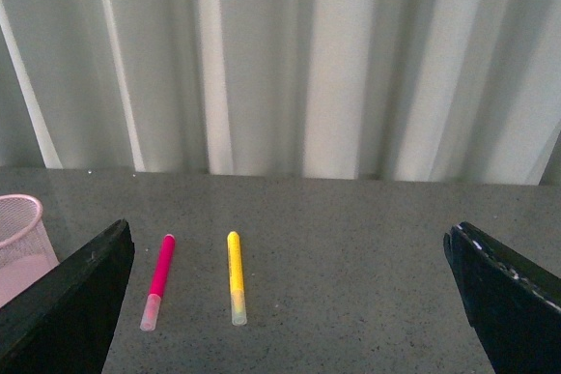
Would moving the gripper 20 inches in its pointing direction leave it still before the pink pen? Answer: No.
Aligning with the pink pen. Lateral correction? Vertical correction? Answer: 4.6 inches to the left / 11.3 inches down.
